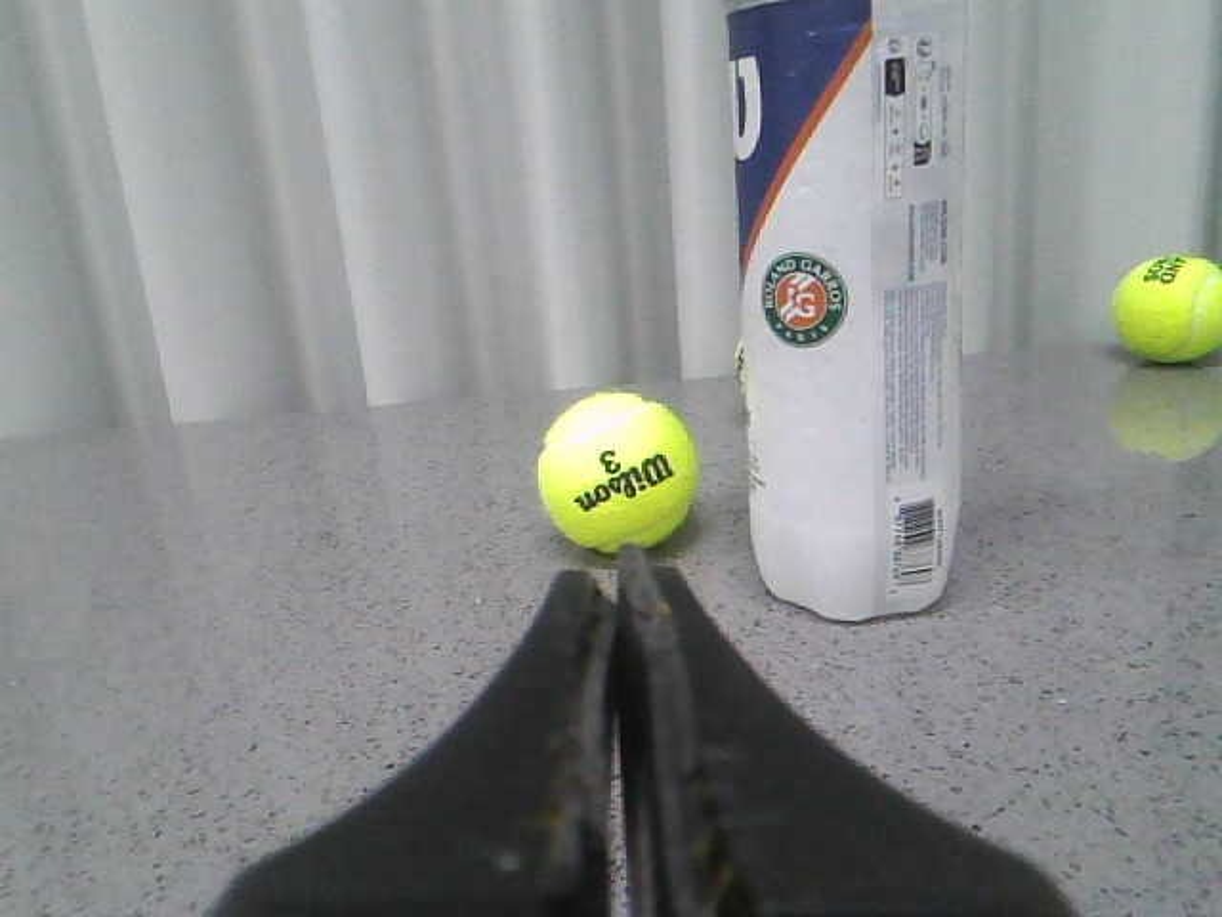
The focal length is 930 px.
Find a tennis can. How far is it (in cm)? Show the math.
Location: (844, 325)
Endpoints: (741, 311), (959, 311)
Span in pixels = 959 - 741 = 218 px
Actual span ≈ 6.8 cm
Depth = focal length · actual span / span in pixels = 930 · 6.8 / 218 = 29.0 cm
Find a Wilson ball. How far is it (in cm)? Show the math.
Location: (615, 472)
Endpoints: (536, 481), (697, 461)
Span in pixels = √((697 - 536)² + (481 - 461)²) = 162 px
Actual span ≈ 6.7 cm
Depth = focal length · actual span / span in pixels = 930 · 6.7 / 162 = 38.5 cm
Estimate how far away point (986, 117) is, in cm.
62.0
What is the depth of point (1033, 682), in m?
0.284
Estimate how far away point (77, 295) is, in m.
0.672
